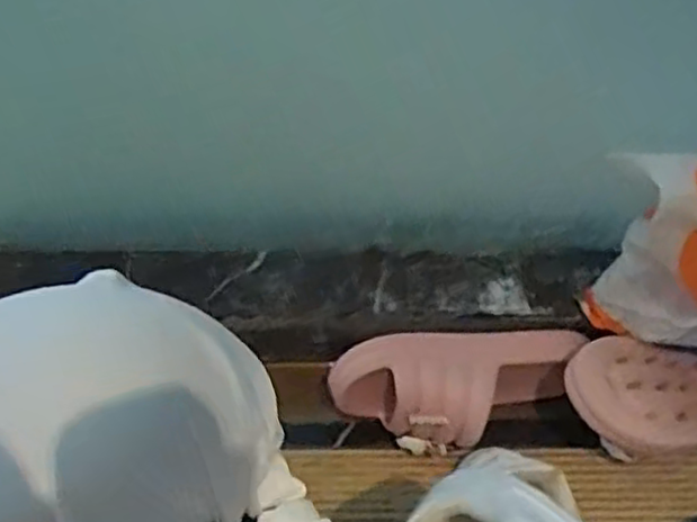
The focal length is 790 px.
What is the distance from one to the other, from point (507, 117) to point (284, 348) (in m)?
0.304

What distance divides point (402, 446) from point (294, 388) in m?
0.120

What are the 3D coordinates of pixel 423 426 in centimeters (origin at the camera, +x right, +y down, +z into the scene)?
(6.9, 15.3, 72.8)

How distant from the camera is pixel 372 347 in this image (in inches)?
28.27

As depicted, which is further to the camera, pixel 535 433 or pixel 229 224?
pixel 535 433

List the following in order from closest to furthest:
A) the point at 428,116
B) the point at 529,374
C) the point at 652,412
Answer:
1. the point at 428,116
2. the point at 652,412
3. the point at 529,374

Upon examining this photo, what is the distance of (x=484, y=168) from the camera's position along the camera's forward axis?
711mm

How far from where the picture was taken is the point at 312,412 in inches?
30.75

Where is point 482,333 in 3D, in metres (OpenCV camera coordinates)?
(0.126, 0.069, 0.750)

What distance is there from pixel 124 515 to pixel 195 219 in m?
0.466

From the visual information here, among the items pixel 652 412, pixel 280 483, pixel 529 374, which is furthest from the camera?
pixel 529 374

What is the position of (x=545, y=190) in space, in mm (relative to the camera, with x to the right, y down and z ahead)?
(184, -66, 744)

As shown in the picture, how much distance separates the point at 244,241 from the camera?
0.749 metres

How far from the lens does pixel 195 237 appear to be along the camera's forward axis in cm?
73.9

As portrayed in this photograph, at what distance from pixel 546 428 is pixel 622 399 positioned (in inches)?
5.13

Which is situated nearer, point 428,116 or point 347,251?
point 428,116

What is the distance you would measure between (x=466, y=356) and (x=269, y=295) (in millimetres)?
192

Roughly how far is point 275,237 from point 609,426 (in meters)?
0.347

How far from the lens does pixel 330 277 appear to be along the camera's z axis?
744mm

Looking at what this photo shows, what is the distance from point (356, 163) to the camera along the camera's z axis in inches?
26.44

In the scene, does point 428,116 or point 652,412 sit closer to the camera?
point 428,116

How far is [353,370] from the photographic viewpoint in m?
0.716

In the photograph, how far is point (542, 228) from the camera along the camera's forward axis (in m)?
0.774
